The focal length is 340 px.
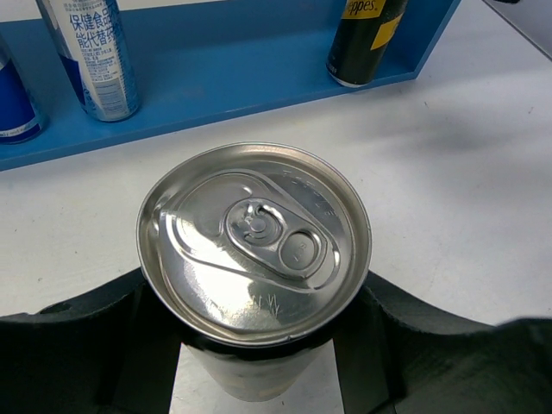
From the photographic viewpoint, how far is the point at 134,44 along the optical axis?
0.386m

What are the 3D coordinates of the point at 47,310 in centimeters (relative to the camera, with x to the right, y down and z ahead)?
(-5.3, 2.4, 7.8)

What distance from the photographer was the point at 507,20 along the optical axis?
24.10 inches

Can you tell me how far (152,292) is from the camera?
3.60 inches

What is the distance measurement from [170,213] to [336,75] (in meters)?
0.341

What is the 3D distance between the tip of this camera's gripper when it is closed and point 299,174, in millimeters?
58

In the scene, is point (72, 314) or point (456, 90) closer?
point (72, 314)

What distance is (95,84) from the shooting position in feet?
0.901

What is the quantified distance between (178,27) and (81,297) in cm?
41.7

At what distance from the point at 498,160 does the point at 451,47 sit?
0.219 m

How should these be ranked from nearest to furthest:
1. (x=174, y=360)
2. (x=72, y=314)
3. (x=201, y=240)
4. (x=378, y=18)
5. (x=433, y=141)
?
(x=72, y=314)
(x=201, y=240)
(x=174, y=360)
(x=378, y=18)
(x=433, y=141)

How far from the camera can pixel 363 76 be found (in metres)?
0.382

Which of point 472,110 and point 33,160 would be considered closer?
point 33,160

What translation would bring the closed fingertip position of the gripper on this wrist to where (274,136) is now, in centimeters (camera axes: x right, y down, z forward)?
(0.6, -9.3, 20.3)

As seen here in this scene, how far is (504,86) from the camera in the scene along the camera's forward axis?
465 mm

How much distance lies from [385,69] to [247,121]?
0.198m

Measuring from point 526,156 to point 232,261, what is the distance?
1.457 feet

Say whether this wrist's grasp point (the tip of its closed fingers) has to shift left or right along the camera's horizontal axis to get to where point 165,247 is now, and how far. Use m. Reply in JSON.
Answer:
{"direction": "left", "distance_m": 0.023}

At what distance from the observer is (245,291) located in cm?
8.3

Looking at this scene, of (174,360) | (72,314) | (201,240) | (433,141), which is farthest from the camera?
(433,141)

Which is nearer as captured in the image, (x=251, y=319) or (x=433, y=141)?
(x=251, y=319)

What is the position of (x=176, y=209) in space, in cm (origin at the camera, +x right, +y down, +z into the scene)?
(-2.7, 0.0, 9.4)

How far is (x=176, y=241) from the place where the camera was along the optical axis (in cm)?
8.9

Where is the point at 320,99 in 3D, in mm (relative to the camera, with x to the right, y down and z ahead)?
(53, -128, 392)

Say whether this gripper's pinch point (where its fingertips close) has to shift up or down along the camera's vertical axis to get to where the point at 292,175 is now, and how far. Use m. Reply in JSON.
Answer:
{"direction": "up", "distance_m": 0.028}

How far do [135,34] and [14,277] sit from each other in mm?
299

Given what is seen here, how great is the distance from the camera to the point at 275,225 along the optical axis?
8.9 cm
